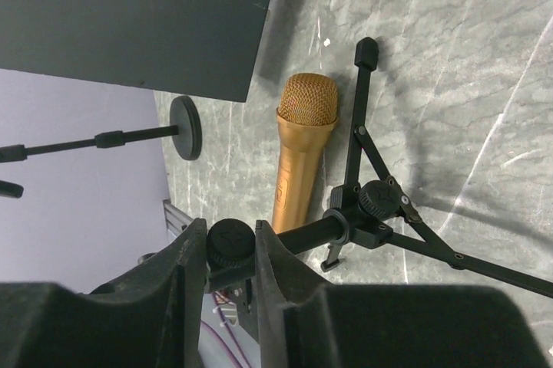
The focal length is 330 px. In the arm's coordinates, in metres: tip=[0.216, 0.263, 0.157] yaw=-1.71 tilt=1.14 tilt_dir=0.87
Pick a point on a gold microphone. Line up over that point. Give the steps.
Gold microphone: pixel (306, 111)
Where the gripper would land: (374, 187)
Offset right in the picture: about -0.077 m
Offset up in the picture: about 0.032 m
Picture right, in the arm's axes = (cos(yaw), sin(yaw)) = (cos(-1.71), sin(-1.71)) = (-0.139, -0.990)
Picture up, in the arm's axes = (-sin(yaw), cos(yaw)) = (0.990, -0.139)
Move = offset right * picture right + offset up * picture up = -0.077 * (-0.139, -0.990) + 0.032 * (0.990, -0.139) = (0.042, 0.072) m
Goal = tip + move = (0.216, 0.263) + (0.042, 0.072) = (0.258, 0.335) m
Length of the move = sqrt(0.042^2 + 0.072^2) = 0.083 m
Lined up to begin with (within 0.02 m)? 0.083 >= 0.02, so no
